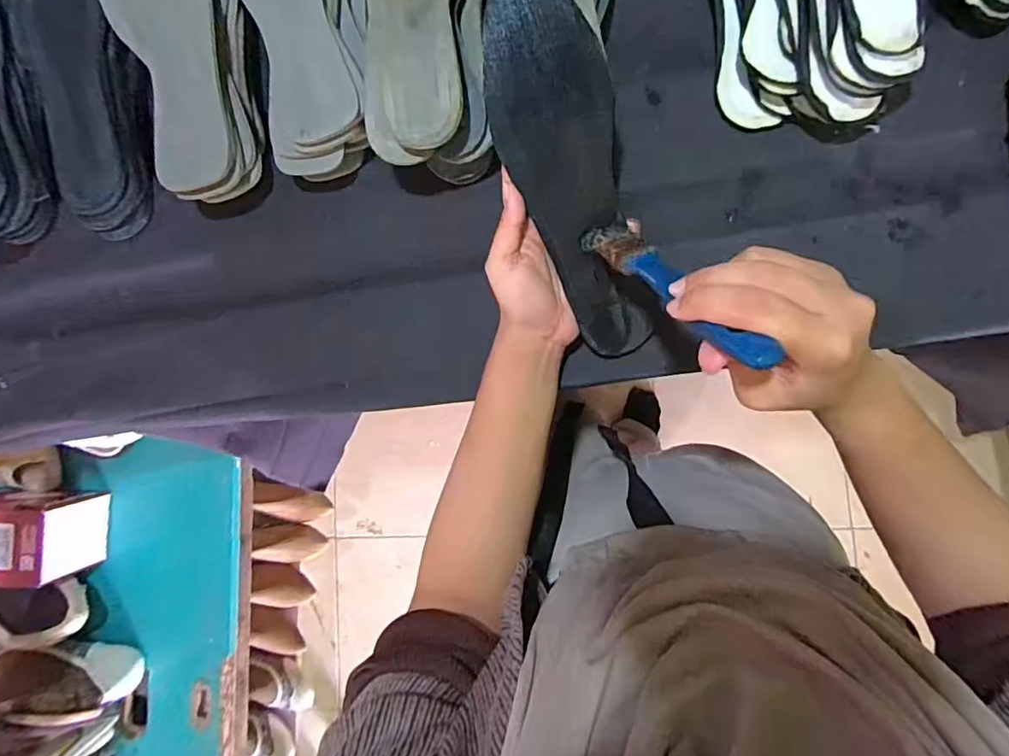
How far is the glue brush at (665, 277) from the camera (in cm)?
28.7
